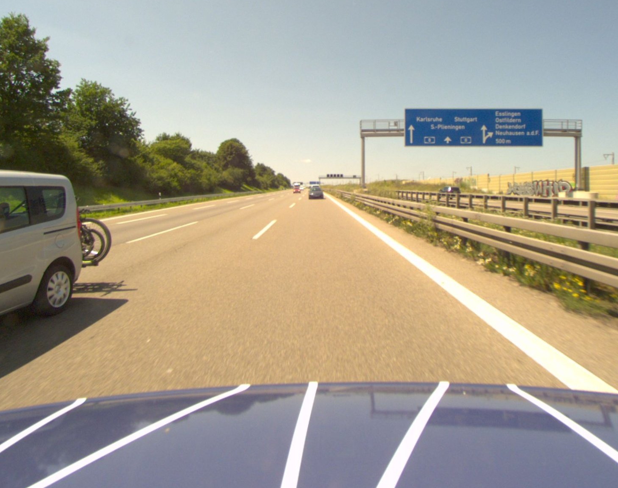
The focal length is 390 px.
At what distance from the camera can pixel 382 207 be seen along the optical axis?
60.5 feet

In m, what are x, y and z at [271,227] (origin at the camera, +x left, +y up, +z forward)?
(1.55, 0.77, 16.21)

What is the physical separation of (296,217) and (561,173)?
38961mm

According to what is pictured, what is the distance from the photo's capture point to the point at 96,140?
3566 cm

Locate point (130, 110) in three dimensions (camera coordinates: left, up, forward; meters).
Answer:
(18.33, 13.80, 38.46)

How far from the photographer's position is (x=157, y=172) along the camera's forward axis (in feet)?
147

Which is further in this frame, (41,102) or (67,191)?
(41,102)

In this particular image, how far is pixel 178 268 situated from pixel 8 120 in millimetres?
25284

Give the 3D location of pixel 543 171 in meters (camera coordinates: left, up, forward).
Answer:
(-29.48, 9.22, 47.27)

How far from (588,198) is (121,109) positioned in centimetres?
4340

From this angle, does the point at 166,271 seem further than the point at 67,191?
Yes

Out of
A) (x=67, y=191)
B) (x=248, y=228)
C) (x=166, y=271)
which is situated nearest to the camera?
(x=67, y=191)

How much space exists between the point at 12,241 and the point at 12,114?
27552mm

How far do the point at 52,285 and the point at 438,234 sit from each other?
8584 millimetres

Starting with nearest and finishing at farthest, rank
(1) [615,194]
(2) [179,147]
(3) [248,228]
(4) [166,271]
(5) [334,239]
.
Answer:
(4) [166,271]
(5) [334,239]
(3) [248,228]
(1) [615,194]
(2) [179,147]

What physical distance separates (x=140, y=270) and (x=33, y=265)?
12.8 ft

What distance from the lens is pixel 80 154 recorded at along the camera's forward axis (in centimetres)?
3168

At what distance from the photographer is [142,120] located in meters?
39.6

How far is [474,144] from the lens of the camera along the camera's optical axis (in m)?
38.5

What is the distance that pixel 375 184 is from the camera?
31.7m

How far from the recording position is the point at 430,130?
3842 cm

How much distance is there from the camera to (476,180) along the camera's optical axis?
70.4 m
